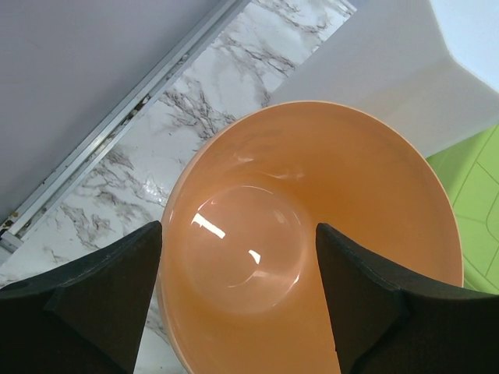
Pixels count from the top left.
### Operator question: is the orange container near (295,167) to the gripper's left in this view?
no

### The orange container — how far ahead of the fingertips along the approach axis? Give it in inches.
The orange container: 5.3 inches.

